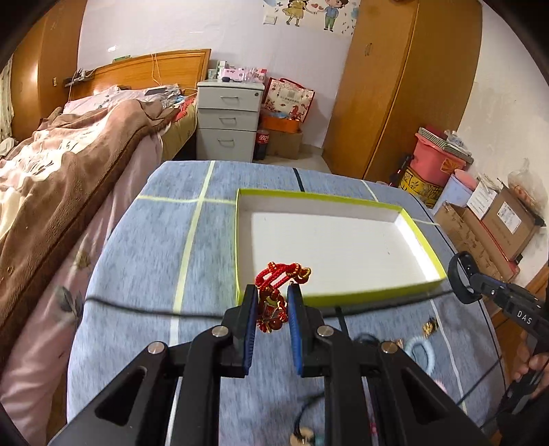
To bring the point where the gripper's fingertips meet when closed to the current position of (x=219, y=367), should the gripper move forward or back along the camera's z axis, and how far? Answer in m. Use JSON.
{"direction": "back", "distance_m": 0.072}

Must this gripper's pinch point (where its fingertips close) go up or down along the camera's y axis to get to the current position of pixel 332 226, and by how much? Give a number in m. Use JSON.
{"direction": "up", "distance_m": 0.048}

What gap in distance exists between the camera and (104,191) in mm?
400

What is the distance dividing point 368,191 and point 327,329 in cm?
37.8

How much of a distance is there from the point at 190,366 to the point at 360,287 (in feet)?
0.69

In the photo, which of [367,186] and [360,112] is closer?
[367,186]

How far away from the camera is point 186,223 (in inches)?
9.59

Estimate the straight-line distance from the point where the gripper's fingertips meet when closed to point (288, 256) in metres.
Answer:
0.11

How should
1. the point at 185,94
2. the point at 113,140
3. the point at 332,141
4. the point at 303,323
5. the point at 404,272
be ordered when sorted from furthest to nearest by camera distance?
the point at 332,141 > the point at 185,94 > the point at 113,140 > the point at 404,272 > the point at 303,323

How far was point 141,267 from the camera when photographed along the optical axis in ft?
0.62

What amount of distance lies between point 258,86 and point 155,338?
1287mm

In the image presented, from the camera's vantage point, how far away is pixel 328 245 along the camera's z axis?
259mm

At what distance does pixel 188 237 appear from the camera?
230mm

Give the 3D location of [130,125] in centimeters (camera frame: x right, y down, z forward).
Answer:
(-47.0, -37.3, 51.8)

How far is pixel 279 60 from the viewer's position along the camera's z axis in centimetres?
119.9

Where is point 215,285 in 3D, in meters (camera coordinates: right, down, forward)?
(-0.053, 0.047, 0.195)

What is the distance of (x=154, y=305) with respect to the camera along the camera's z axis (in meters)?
0.16

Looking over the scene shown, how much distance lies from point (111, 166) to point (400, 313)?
2.260 feet

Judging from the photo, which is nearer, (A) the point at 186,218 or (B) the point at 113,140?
(A) the point at 186,218

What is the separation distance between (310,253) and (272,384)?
0.496ft

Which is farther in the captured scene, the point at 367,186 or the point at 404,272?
the point at 367,186

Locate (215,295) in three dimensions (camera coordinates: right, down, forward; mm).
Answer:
(-52, 55, 187)

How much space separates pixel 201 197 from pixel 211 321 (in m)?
0.18

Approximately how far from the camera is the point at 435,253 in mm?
296

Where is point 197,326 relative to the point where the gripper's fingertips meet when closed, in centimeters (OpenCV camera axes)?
(-6.2, 4.2, 3.0)

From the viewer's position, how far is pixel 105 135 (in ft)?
1.74

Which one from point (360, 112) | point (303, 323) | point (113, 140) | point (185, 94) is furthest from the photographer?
point (185, 94)
